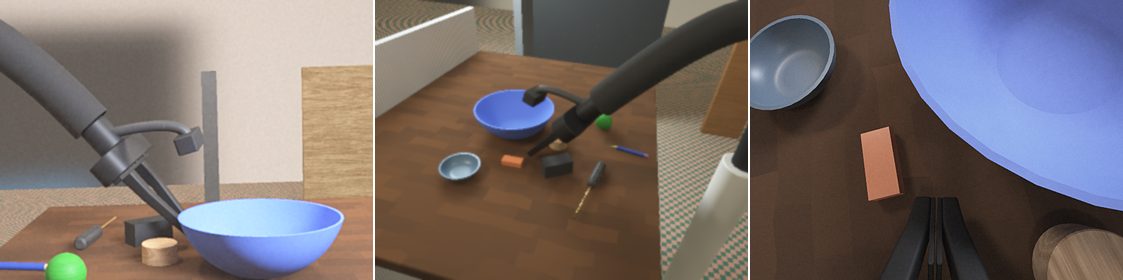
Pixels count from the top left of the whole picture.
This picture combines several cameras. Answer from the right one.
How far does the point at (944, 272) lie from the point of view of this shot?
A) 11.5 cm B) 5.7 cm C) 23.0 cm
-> A)
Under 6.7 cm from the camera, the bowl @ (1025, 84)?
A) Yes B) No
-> B)
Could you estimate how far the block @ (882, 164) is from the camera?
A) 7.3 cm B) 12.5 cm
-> B)
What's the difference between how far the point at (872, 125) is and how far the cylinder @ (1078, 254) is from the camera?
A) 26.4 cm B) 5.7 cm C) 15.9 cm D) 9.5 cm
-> B)
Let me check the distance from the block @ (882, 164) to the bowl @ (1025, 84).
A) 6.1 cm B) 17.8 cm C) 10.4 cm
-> C)
